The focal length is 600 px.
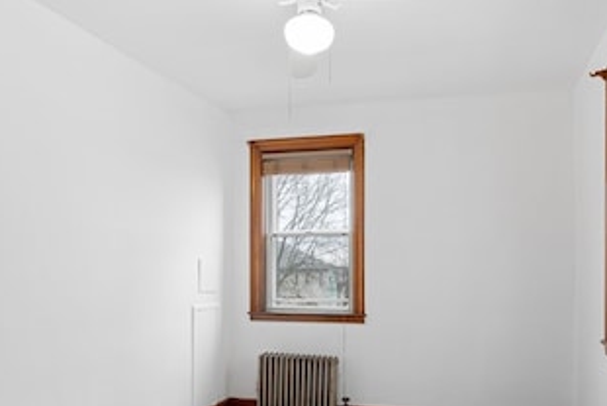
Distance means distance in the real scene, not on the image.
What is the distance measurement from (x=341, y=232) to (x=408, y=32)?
2030 mm

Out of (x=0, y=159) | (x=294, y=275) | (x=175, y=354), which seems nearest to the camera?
(x=0, y=159)

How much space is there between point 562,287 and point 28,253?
360 cm

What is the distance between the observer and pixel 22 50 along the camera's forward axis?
3104mm

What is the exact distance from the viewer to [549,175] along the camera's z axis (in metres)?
4.49

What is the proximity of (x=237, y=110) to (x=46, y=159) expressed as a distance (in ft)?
7.54

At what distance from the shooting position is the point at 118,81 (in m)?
3.85

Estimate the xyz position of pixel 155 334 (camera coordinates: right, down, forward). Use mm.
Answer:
(-992, 901, 4091)

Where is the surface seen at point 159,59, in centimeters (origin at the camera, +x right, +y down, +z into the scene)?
(-90, -89, 403)

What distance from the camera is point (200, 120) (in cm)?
487

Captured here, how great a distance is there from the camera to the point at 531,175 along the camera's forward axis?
14.9ft

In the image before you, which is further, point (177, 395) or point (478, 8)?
point (177, 395)

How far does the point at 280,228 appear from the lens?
17.3 ft

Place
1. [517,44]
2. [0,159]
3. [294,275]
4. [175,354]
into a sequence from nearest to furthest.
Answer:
1. [0,159]
2. [517,44]
3. [175,354]
4. [294,275]

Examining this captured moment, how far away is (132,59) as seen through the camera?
13.1 ft

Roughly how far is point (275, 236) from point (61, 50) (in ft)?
7.91

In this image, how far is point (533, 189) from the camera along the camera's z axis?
4.51 metres

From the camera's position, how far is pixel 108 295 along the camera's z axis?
3.64 metres

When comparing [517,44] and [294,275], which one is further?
[294,275]

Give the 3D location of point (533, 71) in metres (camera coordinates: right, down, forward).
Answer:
(1.59, -0.89, 4.12)

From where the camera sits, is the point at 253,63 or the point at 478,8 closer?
the point at 478,8

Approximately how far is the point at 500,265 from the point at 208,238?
2319 mm

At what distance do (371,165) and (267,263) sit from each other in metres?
1.24
